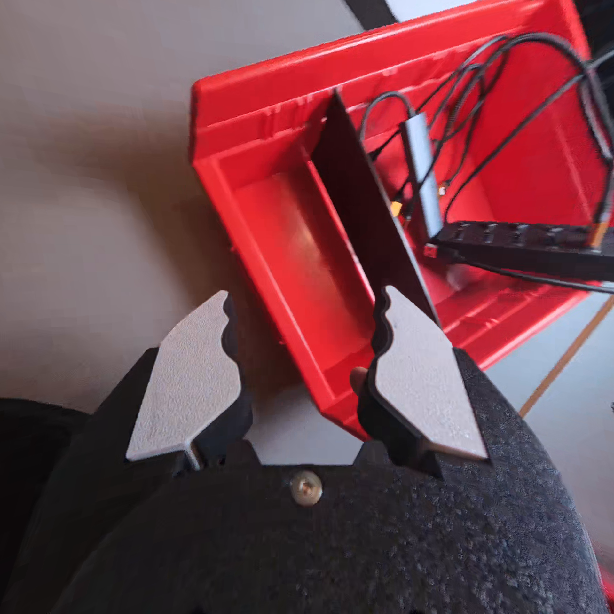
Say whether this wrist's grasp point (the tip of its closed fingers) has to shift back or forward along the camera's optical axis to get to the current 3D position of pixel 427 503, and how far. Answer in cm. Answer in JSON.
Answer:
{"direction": "back", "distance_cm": 9.7}

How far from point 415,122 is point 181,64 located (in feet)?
0.662

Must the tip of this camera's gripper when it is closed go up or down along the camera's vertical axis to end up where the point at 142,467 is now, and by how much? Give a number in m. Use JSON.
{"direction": "down", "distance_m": 0.044}

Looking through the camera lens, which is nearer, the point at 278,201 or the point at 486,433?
the point at 486,433

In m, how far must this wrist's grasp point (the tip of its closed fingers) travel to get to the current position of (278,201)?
0.129

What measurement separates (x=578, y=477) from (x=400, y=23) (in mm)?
530

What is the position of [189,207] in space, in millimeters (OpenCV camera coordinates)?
(-100, -85, 219)

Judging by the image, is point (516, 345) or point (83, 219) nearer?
point (516, 345)

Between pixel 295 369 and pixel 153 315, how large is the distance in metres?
0.130

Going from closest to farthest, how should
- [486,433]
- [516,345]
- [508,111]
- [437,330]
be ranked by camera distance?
1. [486,433]
2. [437,330]
3. [516,345]
4. [508,111]

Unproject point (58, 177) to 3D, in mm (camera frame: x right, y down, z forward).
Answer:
(-189, -98, 196)

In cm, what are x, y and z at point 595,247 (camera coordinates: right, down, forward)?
(19.6, -4.1, 17.5)

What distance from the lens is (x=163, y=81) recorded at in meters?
0.214

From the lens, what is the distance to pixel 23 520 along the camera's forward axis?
0.176 metres

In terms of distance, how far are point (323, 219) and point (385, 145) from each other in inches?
3.42

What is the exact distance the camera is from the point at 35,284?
192 millimetres

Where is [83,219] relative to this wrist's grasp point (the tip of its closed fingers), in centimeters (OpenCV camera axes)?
(-17.3, -6.0, 5.6)

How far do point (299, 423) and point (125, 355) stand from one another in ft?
0.527

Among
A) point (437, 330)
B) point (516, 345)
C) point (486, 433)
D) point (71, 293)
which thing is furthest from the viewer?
point (71, 293)

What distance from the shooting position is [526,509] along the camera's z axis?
50 millimetres

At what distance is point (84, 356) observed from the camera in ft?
0.658

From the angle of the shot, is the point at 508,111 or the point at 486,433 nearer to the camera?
the point at 486,433

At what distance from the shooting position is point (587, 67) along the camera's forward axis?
173mm

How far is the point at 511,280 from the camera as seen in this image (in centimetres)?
24.9

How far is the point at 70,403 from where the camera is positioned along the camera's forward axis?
198mm

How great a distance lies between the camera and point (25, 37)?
0.191 m

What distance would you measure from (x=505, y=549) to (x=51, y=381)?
27.4cm
